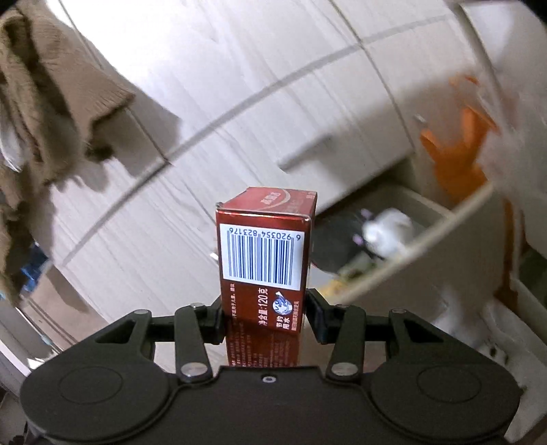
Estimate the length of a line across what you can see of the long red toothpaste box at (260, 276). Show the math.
Actual size ~ 3.3 cm
Endpoints: (220, 273), (305, 281)
Size in the image = sqrt((305 - 220)**2 + (281 - 273)**2) = 85 px
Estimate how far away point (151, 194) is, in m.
0.356
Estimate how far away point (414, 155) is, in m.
0.369
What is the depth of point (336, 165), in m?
0.368
